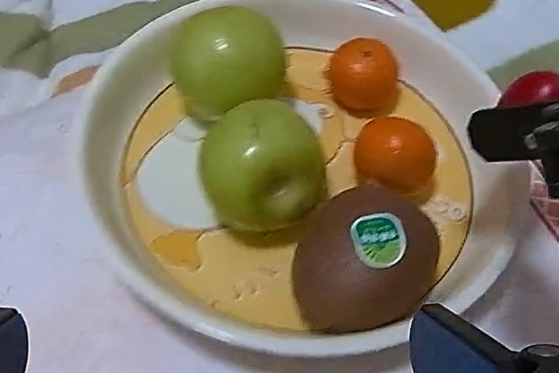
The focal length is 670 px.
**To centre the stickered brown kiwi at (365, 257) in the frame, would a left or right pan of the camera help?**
right

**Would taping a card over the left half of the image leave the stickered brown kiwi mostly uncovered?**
yes

